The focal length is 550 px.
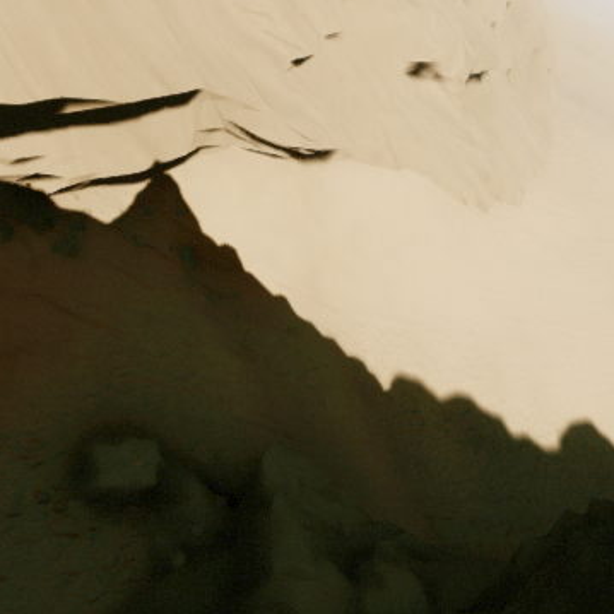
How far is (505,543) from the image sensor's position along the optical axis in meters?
19.6

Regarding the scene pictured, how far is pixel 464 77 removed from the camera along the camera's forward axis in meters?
24.8

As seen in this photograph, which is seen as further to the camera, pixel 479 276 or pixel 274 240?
pixel 479 276

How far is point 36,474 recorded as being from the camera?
12.2m

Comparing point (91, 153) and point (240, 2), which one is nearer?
point (91, 153)

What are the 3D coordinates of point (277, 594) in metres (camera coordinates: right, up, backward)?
(-0.49, -5.22, -11.10)

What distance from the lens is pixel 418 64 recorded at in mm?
22852

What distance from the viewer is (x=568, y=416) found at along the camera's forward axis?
24.9 m

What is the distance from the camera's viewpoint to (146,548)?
1223cm

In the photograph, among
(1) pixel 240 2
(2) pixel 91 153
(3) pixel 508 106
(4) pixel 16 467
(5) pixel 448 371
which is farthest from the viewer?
(3) pixel 508 106

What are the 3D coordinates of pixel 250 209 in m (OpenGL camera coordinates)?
(-1.97, 3.58, -19.36)

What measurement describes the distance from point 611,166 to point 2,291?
132ft

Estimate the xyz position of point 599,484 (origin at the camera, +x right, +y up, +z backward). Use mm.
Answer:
(12390, -7316, -23569)

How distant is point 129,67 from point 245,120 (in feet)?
16.1

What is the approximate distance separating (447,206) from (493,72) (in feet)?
33.3

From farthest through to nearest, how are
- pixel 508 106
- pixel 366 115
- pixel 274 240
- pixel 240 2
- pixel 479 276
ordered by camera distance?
pixel 508 106, pixel 479 276, pixel 366 115, pixel 274 240, pixel 240 2

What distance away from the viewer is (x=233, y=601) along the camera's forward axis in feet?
37.3

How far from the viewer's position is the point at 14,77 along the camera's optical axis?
11.1 meters

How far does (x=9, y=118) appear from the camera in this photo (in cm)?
1254

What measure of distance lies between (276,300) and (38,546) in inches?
411

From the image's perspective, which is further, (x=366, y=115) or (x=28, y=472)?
(x=366, y=115)

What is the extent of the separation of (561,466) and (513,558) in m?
14.3

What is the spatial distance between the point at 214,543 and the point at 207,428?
10.3 feet
